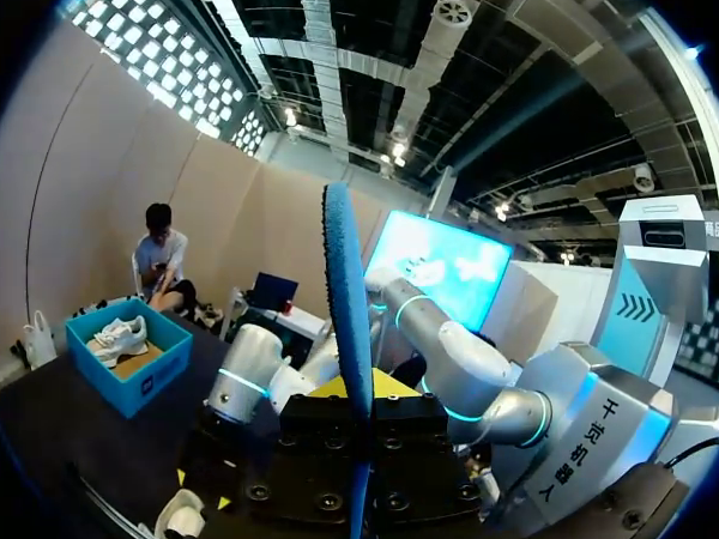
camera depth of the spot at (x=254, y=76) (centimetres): 436
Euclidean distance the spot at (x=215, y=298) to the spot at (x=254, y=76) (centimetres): 536
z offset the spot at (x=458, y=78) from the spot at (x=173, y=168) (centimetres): 134
